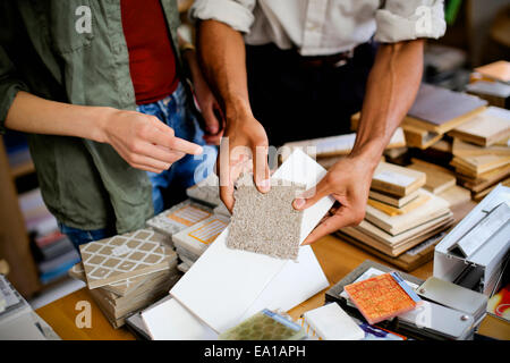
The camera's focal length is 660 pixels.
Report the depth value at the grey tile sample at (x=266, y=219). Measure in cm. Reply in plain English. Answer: The camera sees the grey tile sample at (x=266, y=219) at a depth of 88.4 centimetres.
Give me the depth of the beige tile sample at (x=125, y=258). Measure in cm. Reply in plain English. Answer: In camera coordinates, the beige tile sample at (x=125, y=258) has a depth of 92.5 centimetres.
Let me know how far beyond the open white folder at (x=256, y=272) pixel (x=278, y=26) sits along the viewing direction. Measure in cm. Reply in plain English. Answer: How much farther pixel (x=278, y=26) is than the open white folder at (x=256, y=272) from the camera: 30.7 centimetres.
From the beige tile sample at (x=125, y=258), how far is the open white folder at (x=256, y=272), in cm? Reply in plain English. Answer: The direct distance between the beige tile sample at (x=125, y=258) and the open white folder at (x=256, y=272) works out to 20.0 centimetres.
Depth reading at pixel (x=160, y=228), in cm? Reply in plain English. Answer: The camera depth at pixel (x=160, y=228) is 100.4 centimetres.
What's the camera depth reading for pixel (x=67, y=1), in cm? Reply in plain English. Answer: Relative to the camera, pixel (x=67, y=1) sits at a depth of 91.5 centimetres.
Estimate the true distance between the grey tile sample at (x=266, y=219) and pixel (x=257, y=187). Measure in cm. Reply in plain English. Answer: The vector from the grey tile sample at (x=266, y=219) to pixel (x=257, y=187) has a length of 4.9 centimetres.
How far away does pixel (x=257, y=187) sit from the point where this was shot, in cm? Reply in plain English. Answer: The camera's distance to pixel (x=257, y=187) comes out to 90.5 centimetres.
